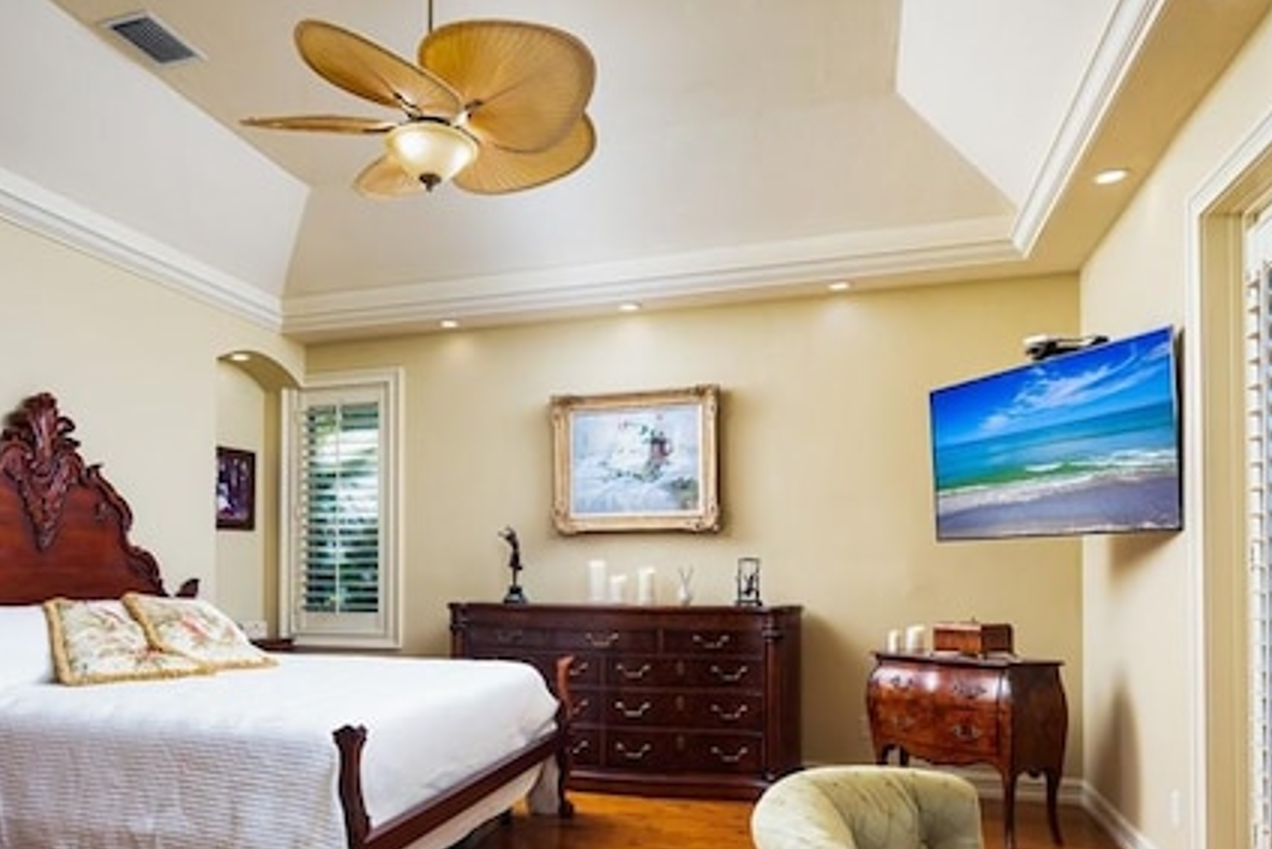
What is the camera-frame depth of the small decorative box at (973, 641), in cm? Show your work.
Edge pixels: (932, 639), (1014, 639)
Physical size parallel to the image plane: about 37.1 cm
Size in pixels = 1014 - 932 = 82 px
Focal length: about 920 px
Depth = focal length * physical size / size in pixels = 920 * 37.1 / 82 = 416.2 cm
